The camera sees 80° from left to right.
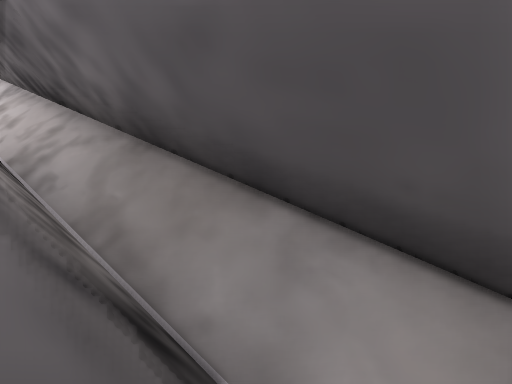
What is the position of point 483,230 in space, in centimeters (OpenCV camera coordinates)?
(8.3, 1.4, 11.2)

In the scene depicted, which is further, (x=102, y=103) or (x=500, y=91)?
(x=102, y=103)

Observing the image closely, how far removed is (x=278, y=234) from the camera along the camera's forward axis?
181mm

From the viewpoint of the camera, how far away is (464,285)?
0.136 m

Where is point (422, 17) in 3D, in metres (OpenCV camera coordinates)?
(0.042, -0.044, 0.077)

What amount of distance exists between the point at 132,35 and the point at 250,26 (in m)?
0.092

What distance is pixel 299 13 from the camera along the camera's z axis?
9.7 centimetres

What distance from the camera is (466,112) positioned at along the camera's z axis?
86 millimetres

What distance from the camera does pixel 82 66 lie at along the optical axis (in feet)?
0.842

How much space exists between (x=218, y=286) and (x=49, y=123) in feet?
1.153

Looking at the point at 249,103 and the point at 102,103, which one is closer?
the point at 249,103

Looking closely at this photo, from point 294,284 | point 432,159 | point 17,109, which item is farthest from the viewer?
point 17,109

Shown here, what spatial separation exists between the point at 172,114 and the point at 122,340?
168 millimetres

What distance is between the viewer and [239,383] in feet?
0.440

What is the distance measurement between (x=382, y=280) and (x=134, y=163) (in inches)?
8.71

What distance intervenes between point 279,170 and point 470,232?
9.3 cm

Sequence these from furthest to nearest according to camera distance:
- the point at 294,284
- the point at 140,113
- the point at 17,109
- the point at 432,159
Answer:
the point at 17,109, the point at 140,113, the point at 294,284, the point at 432,159

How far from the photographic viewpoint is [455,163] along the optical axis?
0.327 ft

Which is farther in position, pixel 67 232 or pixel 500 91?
pixel 67 232

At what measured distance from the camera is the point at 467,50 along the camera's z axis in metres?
0.076

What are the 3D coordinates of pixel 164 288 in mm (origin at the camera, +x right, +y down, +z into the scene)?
(-53, 56, 177)

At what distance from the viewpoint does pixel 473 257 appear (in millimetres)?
125
